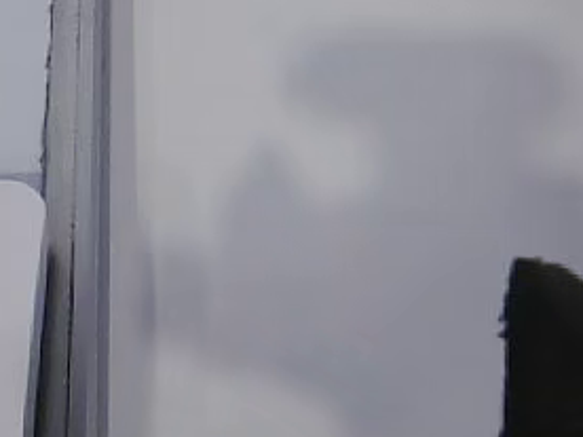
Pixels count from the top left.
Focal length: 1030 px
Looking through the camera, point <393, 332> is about 0.34 metres away.
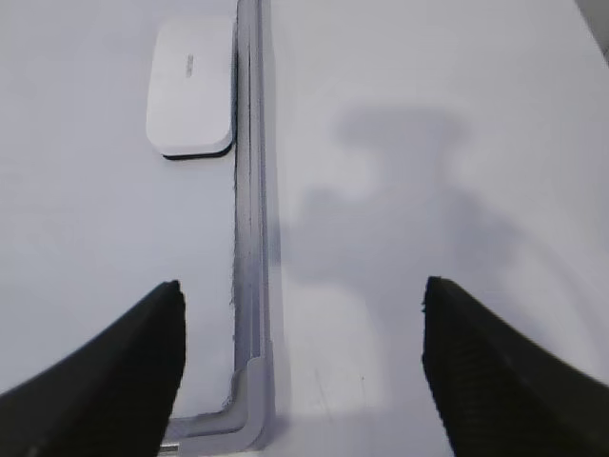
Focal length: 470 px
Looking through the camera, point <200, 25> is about 0.38 metres away.
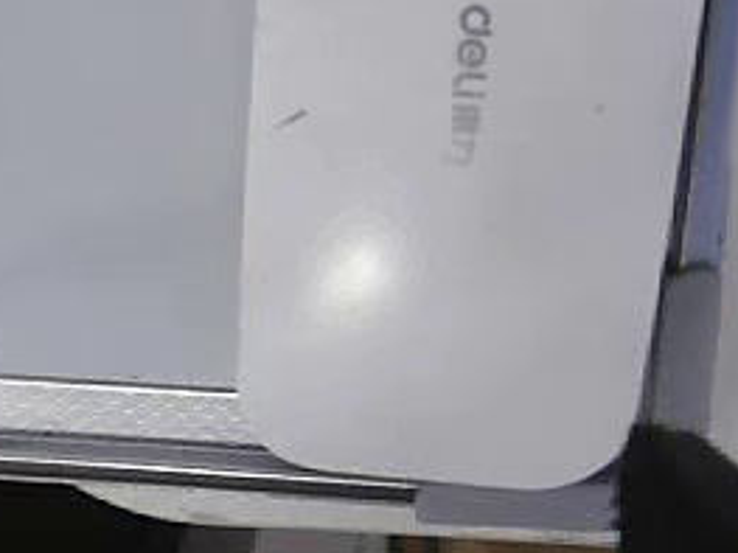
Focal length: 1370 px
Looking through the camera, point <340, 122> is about 0.20 metres away.
